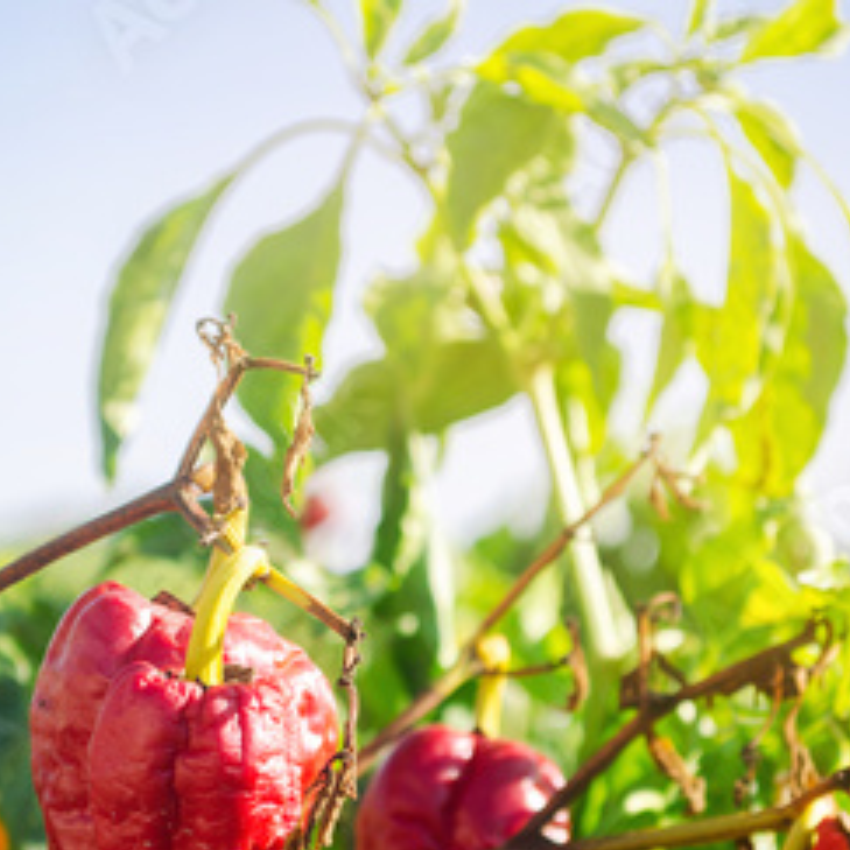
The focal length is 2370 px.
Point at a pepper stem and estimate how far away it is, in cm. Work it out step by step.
Location: (222, 599)
Edge pixels: (197, 680), (246, 512)
Apparent size = sqrt((246 - 197)**2 + (680 - 512)**2) = 175 px
Actual size ~ 4.0 cm
Depth = focal length * actual size / apparent size = 2370 * 4.0 / 175 = 54.2 cm
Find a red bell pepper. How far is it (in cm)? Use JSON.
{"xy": [173, 778], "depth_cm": 54.1}
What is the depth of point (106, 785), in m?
0.546
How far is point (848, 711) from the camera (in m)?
0.761
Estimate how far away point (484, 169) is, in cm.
85.4
